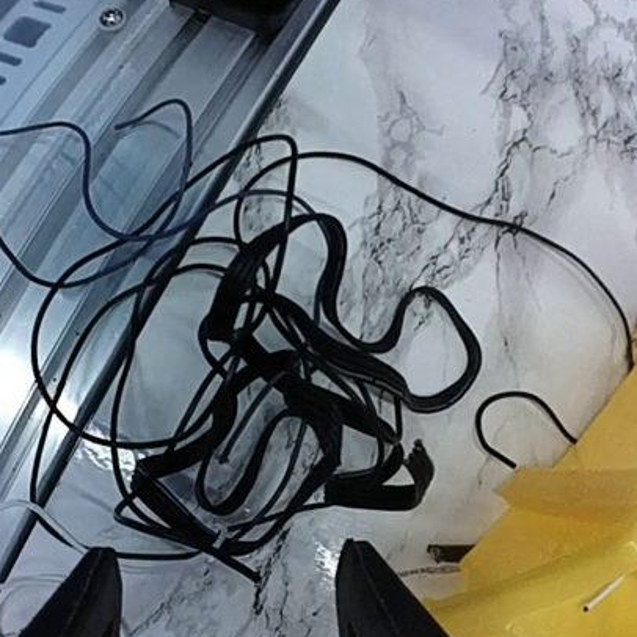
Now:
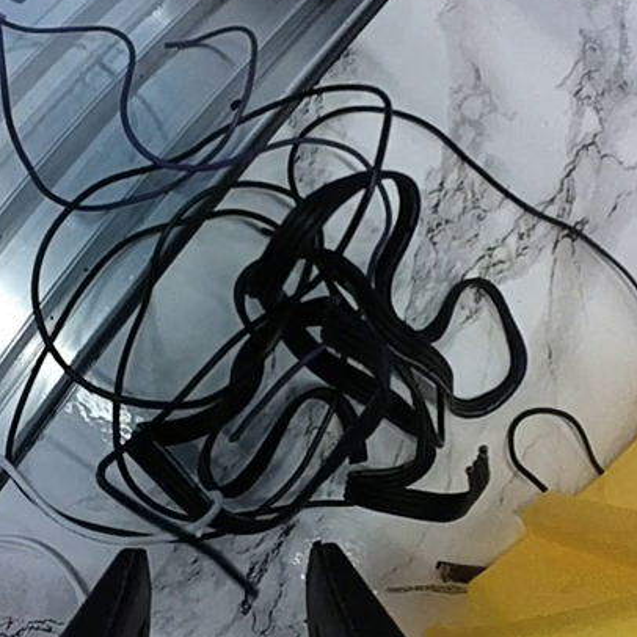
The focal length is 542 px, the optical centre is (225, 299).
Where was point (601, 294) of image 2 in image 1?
[549, 278]
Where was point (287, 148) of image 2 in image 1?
[233, 203]
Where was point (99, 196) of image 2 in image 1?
[77, 274]
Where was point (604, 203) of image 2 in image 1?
[542, 193]
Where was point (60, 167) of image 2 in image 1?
[42, 248]
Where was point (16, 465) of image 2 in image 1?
[42, 506]
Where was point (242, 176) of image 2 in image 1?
[198, 234]
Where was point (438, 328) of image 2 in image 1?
[391, 338]
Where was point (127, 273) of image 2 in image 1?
[113, 332]
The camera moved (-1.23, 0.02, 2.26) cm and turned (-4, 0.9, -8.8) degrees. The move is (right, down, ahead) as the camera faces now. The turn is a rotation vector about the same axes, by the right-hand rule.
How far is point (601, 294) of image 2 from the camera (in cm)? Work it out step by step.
Same point in image 1: (549, 278)
Lens distortion: too large to triangulate
Estimated depth: about 16.3 cm
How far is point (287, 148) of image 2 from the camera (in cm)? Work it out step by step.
Same point in image 1: (233, 203)
Lens distortion: small
Without the rotation = (233, 203) rotated by (4, -0.9, 8.8) degrees = (242, 165)
Disparity in x = 242 - 287 = -45 px
Pixels from centre = 242 - 225 = 17 px
Depth = (focal length * move right - pixels from centre * move ahead) / disparity = (542 * (-1.23) - 17 * 2.26) / (-45) = (-666.66 - 38.42) / (-45) = -705.08 / (-45) = 15.7 cm
